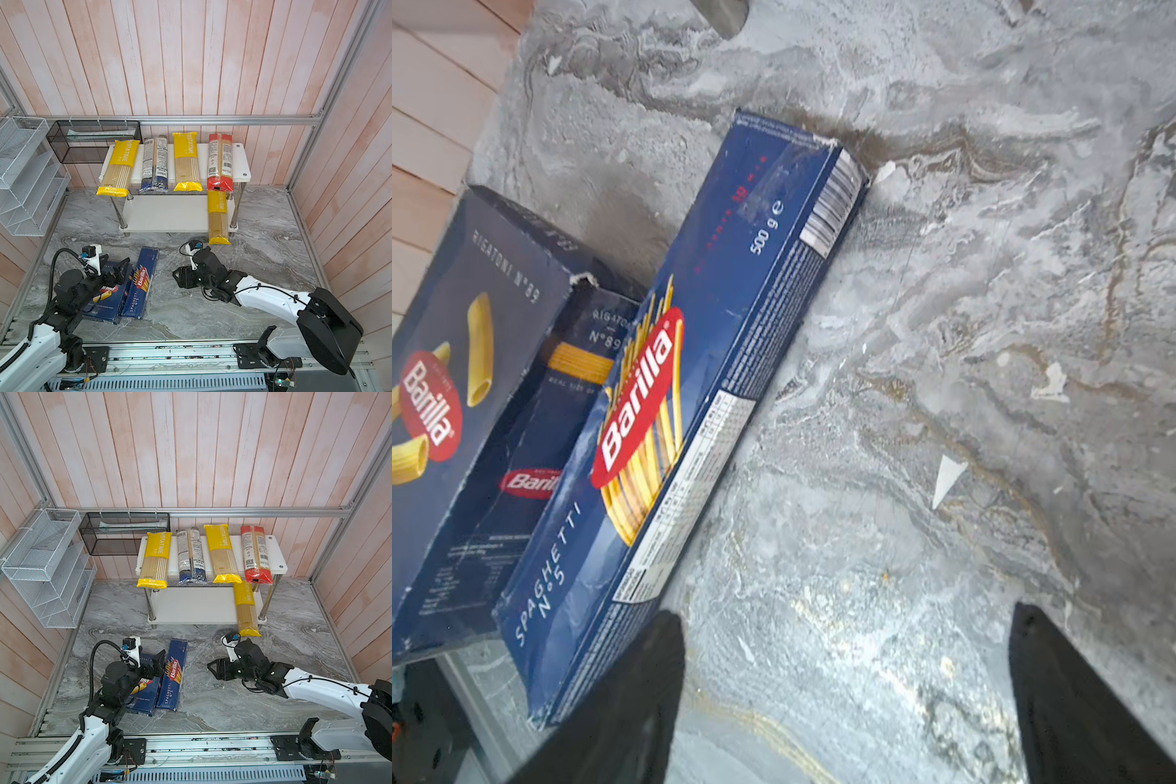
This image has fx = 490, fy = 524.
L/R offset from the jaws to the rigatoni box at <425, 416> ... Left 21 cm.
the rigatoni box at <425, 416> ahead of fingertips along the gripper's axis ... 15 cm.
